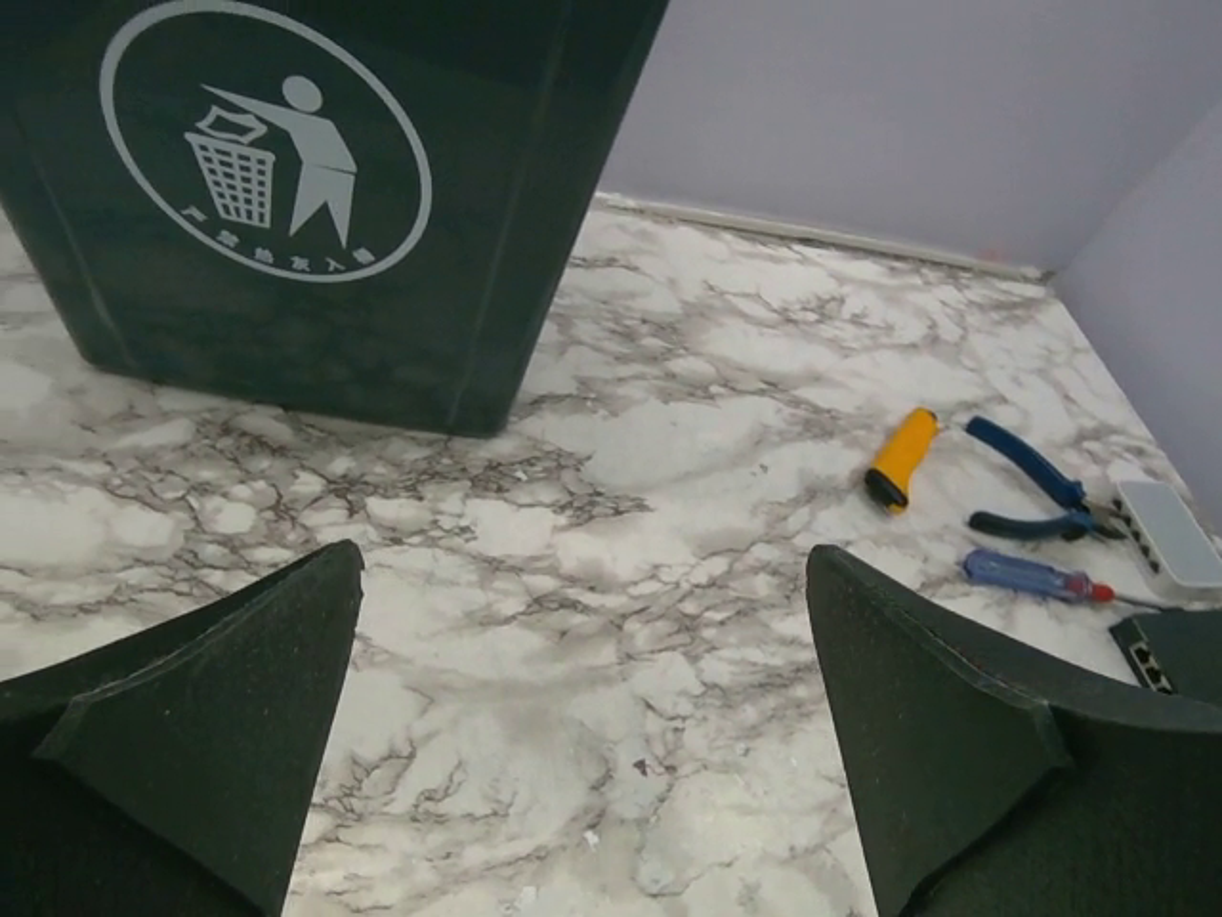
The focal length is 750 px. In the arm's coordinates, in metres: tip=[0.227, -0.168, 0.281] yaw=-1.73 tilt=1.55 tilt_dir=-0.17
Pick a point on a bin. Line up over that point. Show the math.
Bin: at (312, 205)
Where the gripper would land: (434, 850)
Gap right in the image ≈ -0.108 m
Gap up in the image ≈ 0.224 m
Image right, in the arm's axes = (cos(yaw), sin(yaw)) = (cos(-1.73), sin(-1.73)) = (-0.159, -0.987)
Image up, in the arm's axes = (-sin(yaw), cos(yaw)) = (0.987, -0.159)
Move = gap right × image right + gap up × image up = -0.108 × (-0.159, -0.987) + 0.224 × (0.987, -0.159) = (0.238, 0.071) m
Target = tip + move = (0.227, -0.168) + (0.238, 0.071) = (0.465, -0.097) m
Distance to move = √(0.238² + 0.071²) = 0.248 m
Lined up before the move (within 0.02 m)? 0.248 ≥ 0.02, so no
